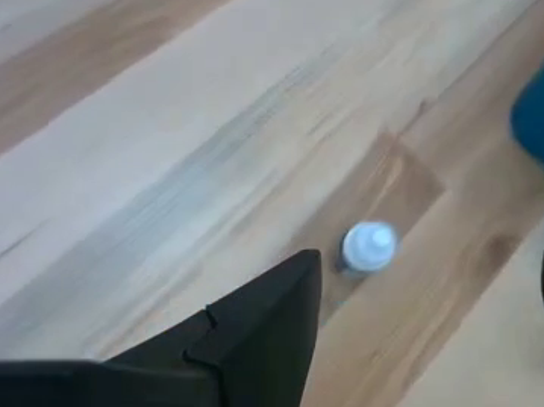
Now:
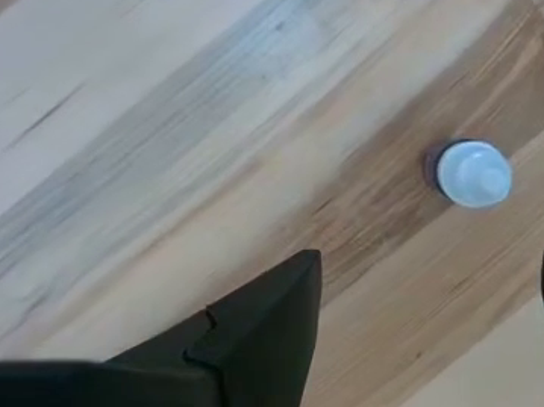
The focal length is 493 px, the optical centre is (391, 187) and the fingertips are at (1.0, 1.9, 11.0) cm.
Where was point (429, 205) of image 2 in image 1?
[339, 290]
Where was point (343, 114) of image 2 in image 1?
[263, 226]
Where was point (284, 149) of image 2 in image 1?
[217, 258]
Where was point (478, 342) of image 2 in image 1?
out of view
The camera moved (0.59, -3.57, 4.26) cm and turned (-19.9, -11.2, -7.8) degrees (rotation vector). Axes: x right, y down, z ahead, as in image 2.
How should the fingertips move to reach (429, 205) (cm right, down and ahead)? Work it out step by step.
In image 1: (339, 290)
Lens distortion: small
With the camera's turn undone = (339, 290) rotated by (19.9, 11.2, 7.8) degrees = (435, 115)
Shift in y = 115 - 205 = -90 px
Pixels from centre = 115 - 187 = -72 px
Depth = (focal length * move down - pixels from centre * move ahead) / shift = (493 * (-3.57) - (-72) * 4.26) / (-90) = (-1760.01 - (-306.72)) / (-90) = -1453.29 / (-90) = 16.1 cm
Right of the camera = (x - centre x) * depth / focal length = (429 - 391) * 16.1 / 493 = 1.2 cm
Down from the camera = (y - centre y) * depth / focal length = (205 - 187) * 16.1 / 493 = 0.6 cm
From the fingertips = (right, down, depth) - fingertips = (1.2, 0.6, 16.1) - (1.0, 1.9, 11.0) = (0.2, -1.3, 5.1) cm
Is that point where the fingertips would close? no
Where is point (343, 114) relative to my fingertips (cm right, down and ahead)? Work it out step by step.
In image 1: (263, 226)
Lens distortion: small
With the camera's turn undone = (263, 226) rotated by (19.9, 11.2, 7.8) degrees = (368, 41)
Shift in y = 41 - 114 = -73 px
Pixels from centre = 41 - 187 = -146 px
Depth = (focal length * move down - pixels from centre * move ahead) / shift = (493 * (-3.57) - (-146) * 4.26) / (-73) = (-1760.01 - (-621.96)) / (-73) = -1138.05 / (-73) = 15.6 cm
Right of the camera = (x - centre x) * depth / focal length = (343 - 391) * 15.6 / 493 = -1.5 cm
Down from the camera = (y - centre y) * depth / focal length = (114 - 187) * 15.6 / 493 = -2.3 cm
From the fingertips = (right, down, depth) - fingertips = (-1.5, -2.3, 15.6) - (1.0, 1.9, 11.0) = (-2.5, -4.2, 4.6) cm
Is that point where the fingertips would close? no
